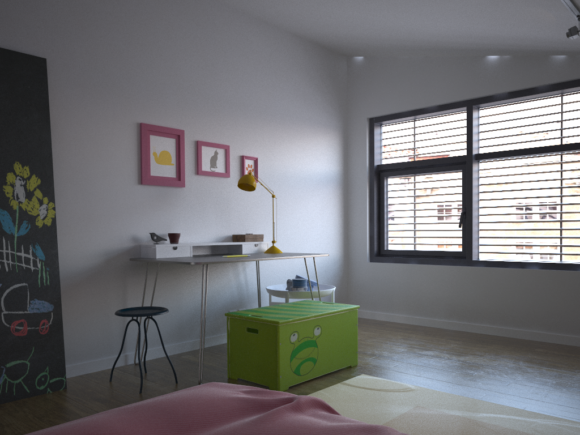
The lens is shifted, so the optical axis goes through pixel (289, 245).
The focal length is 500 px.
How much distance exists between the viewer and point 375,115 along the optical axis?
17.1 feet

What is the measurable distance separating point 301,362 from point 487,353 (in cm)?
161

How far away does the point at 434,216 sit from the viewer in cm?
499

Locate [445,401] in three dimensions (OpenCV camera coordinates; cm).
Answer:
(84, 85, 271)

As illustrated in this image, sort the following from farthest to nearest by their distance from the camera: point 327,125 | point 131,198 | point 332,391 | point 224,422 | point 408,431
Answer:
point 327,125 → point 131,198 → point 332,391 → point 408,431 → point 224,422

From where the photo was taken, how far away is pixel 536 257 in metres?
4.36

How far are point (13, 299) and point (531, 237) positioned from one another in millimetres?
4004

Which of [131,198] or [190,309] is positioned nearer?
[131,198]

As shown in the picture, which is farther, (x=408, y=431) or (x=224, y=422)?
(x=408, y=431)

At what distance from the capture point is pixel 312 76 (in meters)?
5.03

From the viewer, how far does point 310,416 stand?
4.37 feet

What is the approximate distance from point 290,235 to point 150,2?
7.47 feet

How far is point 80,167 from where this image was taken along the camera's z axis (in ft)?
10.8

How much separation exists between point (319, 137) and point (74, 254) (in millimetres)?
2763

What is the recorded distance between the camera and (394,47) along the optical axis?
469 centimetres

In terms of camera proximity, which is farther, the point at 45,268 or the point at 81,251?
the point at 81,251

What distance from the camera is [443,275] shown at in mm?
4757

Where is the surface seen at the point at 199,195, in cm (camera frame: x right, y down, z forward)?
(-73, -40, 401)

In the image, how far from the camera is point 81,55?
3.29 meters

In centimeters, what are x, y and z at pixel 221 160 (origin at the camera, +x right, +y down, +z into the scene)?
(-57, -70, 416)

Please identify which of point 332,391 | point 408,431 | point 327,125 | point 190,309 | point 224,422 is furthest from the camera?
point 327,125

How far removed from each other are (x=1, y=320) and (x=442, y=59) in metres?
4.19

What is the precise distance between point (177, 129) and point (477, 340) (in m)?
3.00
